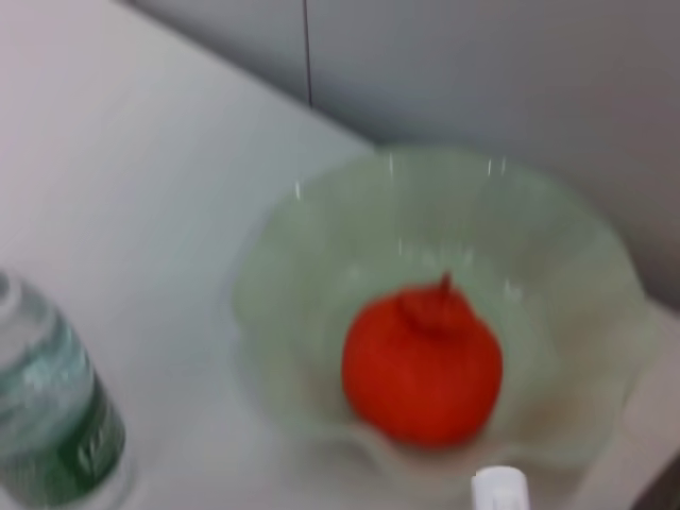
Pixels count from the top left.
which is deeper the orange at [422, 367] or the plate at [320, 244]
plate
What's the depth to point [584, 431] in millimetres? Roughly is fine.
299
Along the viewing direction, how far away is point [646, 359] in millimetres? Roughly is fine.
324
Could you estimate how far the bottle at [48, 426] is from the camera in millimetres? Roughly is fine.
254
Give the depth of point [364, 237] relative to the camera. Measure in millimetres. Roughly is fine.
406
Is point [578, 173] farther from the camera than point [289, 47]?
Nope
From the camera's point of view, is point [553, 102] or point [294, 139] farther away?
point [294, 139]
